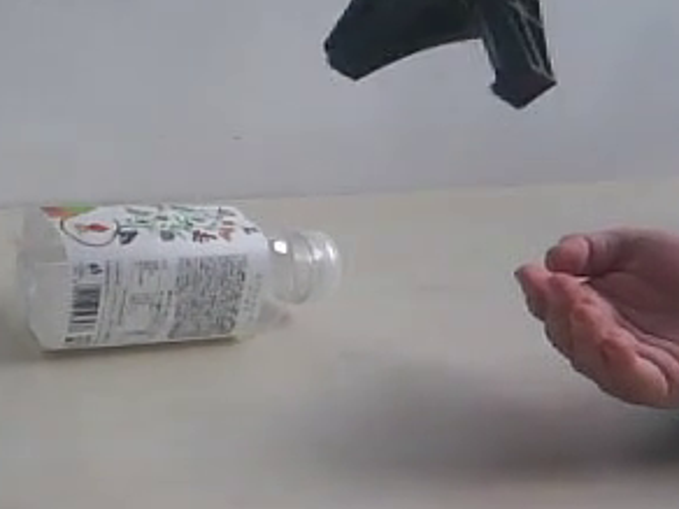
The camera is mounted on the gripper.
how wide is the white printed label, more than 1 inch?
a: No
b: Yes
b: Yes

